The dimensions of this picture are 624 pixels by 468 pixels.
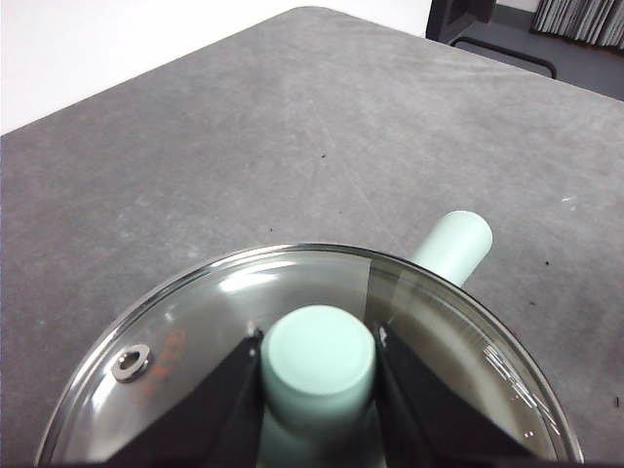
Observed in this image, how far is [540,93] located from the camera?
0.599 m

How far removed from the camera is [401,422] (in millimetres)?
98

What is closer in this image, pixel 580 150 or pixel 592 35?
pixel 580 150

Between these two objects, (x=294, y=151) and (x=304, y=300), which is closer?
(x=304, y=300)

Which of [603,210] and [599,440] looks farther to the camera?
[603,210]

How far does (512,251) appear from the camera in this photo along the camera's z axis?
0.398 meters

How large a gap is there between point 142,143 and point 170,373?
0.376 metres

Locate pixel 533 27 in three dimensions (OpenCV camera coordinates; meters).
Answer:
(1.329, -1.281, 2.756)

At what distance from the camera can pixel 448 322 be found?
0.173 meters

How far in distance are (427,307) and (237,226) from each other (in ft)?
0.823

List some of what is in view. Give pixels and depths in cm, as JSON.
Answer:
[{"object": "lid knob", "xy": [318, 363], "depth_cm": 10.9}]

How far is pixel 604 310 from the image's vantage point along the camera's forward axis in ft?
1.176

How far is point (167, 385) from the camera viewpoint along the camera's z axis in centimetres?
15.1

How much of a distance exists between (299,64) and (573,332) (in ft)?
1.553

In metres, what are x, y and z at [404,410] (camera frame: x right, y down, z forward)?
(0.018, 0.038, 0.095)

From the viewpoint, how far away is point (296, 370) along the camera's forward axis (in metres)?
0.107

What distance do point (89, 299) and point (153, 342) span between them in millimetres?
208

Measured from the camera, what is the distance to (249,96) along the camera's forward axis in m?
0.553
